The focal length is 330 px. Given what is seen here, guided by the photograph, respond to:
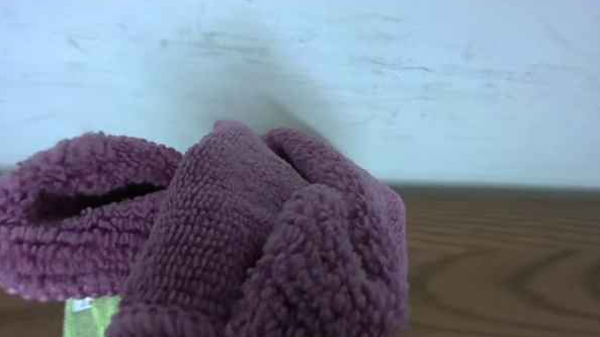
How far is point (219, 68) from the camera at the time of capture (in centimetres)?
27.6

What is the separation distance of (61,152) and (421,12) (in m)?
0.238

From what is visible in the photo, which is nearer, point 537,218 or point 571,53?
point 571,53

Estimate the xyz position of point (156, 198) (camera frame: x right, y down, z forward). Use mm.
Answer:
(-44, 9, 101)

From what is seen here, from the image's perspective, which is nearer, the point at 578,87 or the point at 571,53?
the point at 571,53

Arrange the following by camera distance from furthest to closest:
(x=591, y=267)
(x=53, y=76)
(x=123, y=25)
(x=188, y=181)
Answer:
(x=591, y=267), (x=53, y=76), (x=123, y=25), (x=188, y=181)

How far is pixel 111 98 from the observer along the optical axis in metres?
0.298

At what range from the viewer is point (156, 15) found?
0.237 metres

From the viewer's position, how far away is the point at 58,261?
9.1cm

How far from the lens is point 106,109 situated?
1.016ft

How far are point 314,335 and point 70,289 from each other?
0.076 m

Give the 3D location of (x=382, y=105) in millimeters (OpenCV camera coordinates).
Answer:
(79, -60, 312)

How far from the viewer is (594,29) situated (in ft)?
0.805

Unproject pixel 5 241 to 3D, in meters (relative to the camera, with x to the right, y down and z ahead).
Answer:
(-0.077, 0.019, 0.087)

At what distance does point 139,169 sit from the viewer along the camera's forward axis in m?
0.104

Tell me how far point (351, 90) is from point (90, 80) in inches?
8.83

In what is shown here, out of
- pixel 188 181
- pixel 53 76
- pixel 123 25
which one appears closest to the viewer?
pixel 188 181

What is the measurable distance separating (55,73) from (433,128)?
34.6 cm

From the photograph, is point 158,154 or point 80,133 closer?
point 158,154

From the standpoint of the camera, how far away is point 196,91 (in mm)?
296

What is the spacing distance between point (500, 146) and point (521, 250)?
0.119 metres

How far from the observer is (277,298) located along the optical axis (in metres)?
0.068

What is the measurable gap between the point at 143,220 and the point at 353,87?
9.24 inches
